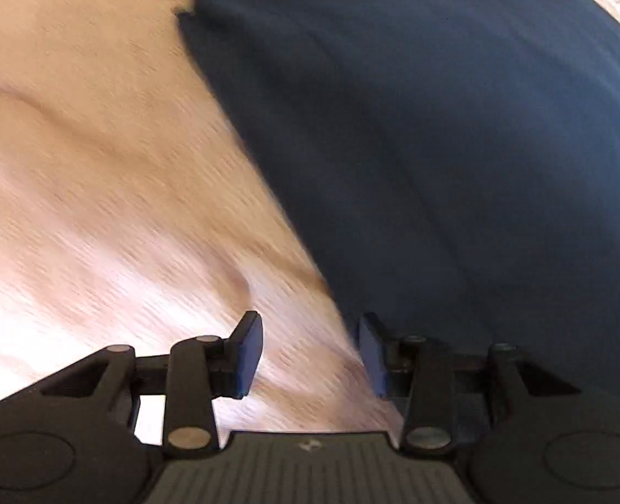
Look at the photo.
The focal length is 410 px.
[INFO] distance from camera to the bedspread at (70,147) (meters): 0.191
[INFO] real distance the spot at (601,42) to the bedspread at (70,147) (meters): 0.464
[INFO] depth order the spot at (347,349) vs the spot at (492,147) - farther: spot at (492,147)
[INFO] the spot at (313,102) camera distance (meters): 0.215
[INFO] the spot at (49,311) depth estimate (meters): 0.168
[INFO] the spot at (492,147) to the spot at (347,349) dist (meters): 0.150
